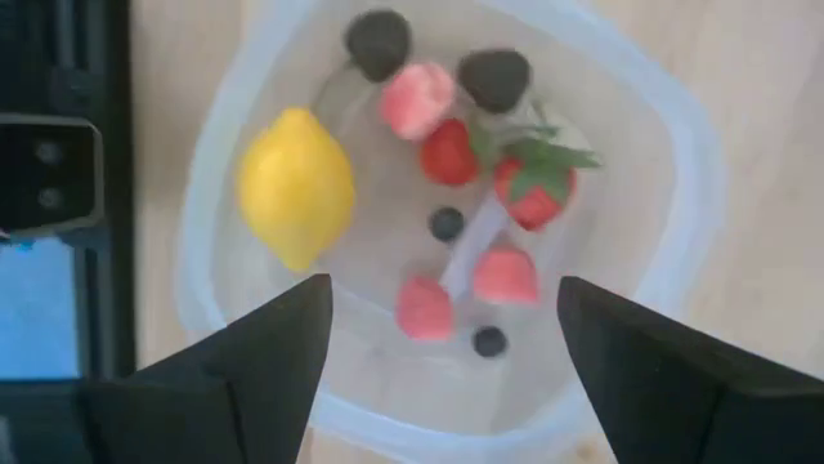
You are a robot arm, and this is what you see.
**If the yellow lemon at 296,187 were shoved sideways into the tupperware at 670,168, which side of the yellow lemon at 296,187 would take the hit, left or right, as the camera sees it?**
Right.

**If the tupperware at 670,168 tows the yellow lemon at 296,187 behind it, which way is the pair heading in the image, left or right?**
Right.

